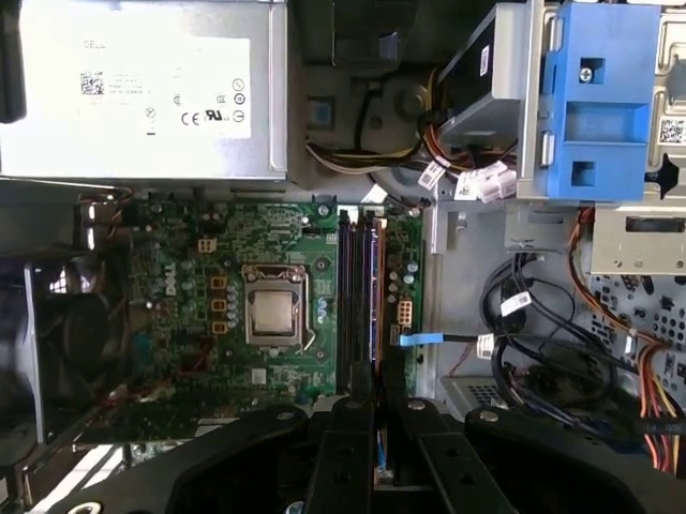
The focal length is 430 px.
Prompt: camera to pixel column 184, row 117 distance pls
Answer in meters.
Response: 0.188

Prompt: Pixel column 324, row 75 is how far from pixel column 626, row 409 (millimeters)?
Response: 336

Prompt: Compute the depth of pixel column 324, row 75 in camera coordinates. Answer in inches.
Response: 13.1

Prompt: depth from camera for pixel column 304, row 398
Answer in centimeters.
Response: 35.7

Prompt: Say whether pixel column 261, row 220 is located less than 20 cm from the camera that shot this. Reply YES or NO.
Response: NO

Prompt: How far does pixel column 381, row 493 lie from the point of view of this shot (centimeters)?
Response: 8.4

